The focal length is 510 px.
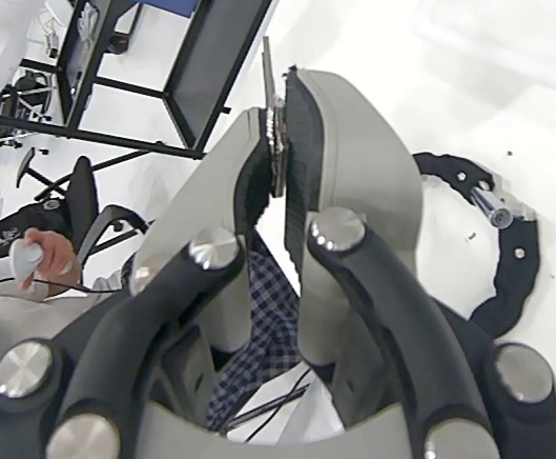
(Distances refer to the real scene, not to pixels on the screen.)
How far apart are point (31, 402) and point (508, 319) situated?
424mm

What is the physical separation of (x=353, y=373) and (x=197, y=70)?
57.75 inches

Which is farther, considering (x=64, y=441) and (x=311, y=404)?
(x=311, y=404)

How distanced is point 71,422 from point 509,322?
16.83 inches

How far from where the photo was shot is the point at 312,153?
0.336 feet

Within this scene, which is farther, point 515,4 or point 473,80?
point 473,80

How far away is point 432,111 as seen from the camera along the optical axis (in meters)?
0.505

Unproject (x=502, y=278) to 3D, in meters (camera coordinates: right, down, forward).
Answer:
(0.184, 0.041, 0.424)

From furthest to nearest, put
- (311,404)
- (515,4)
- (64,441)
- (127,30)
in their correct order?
(127,30), (311,404), (515,4), (64,441)

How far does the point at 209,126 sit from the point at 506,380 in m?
1.314

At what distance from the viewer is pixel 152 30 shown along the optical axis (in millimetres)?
2809

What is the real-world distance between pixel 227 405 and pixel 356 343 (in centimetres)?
98.8

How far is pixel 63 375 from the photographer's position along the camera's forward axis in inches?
3.14

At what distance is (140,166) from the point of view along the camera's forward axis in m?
2.652

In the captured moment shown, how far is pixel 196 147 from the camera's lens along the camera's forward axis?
1356mm

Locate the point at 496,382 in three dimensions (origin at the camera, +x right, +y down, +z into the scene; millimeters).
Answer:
(31, 21, 75)

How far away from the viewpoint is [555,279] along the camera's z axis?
408 millimetres

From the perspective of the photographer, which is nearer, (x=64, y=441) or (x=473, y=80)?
(x=64, y=441)

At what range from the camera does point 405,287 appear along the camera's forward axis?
7.8 centimetres

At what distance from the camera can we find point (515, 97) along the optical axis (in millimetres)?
432

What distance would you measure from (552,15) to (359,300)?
1.336 ft

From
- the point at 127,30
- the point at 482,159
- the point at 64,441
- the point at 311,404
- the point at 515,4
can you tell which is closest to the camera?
the point at 64,441

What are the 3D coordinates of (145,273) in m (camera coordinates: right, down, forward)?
(-0.022, 0.007, 0.086)
